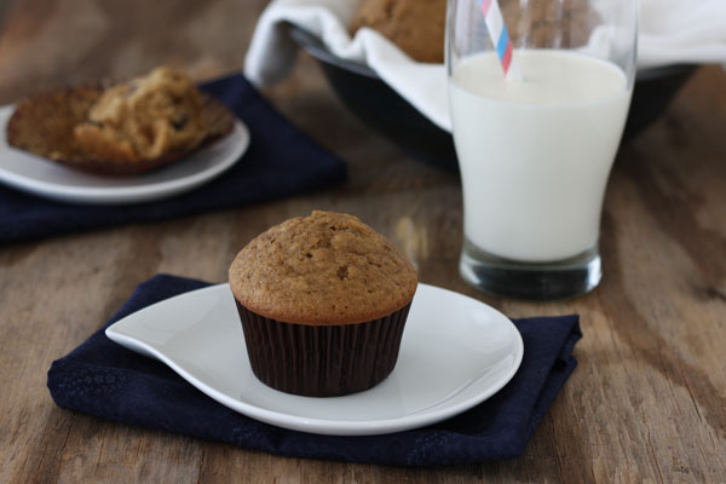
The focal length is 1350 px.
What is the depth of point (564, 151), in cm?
60.1
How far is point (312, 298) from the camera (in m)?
0.510
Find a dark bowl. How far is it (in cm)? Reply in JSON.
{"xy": [431, 134], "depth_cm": 71.3}
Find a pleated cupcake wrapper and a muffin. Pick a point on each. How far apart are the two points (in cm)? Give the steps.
Pleated cupcake wrapper: at (322, 353), depth ≈ 51.9 cm
Muffin: at (119, 122), depth ≈ 73.2 cm
Offset across the image ≈ 15.8 cm
Depth offset = 73.2 − 51.9 = 21.3 cm
Straight-line distance = √(offset across the image² + depth offset²) = √(15.8² + 21.3²) = 26.5 cm
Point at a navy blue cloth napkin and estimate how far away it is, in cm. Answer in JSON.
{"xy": [211, 420], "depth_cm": 50.9}
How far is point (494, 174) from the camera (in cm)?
61.7
